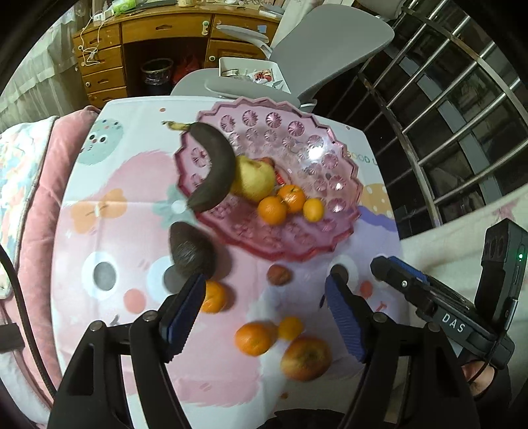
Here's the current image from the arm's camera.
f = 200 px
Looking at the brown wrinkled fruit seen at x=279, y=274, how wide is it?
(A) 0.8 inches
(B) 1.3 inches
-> B
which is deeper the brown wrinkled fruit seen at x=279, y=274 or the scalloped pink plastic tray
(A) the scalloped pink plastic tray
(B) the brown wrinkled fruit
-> A
